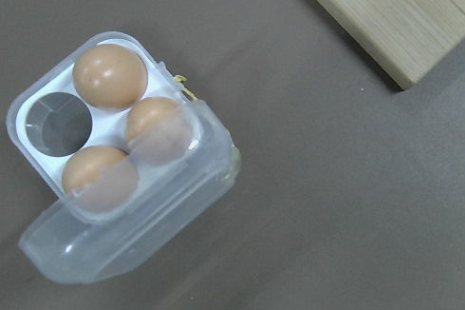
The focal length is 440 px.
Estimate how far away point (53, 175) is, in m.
0.281
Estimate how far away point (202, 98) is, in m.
0.320
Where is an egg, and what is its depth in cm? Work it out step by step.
Position in the image: (109, 72)
Endpoints: (85, 101), (134, 52)
Size in pixels = √((134 − 85)² + (101 − 52)²) = 69 px
True size ≈ 4.3 cm
Depth = focal length × true size / size in pixels = 440 × 4.3 / 69 = 27.4 cm
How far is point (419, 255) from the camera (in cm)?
31.5
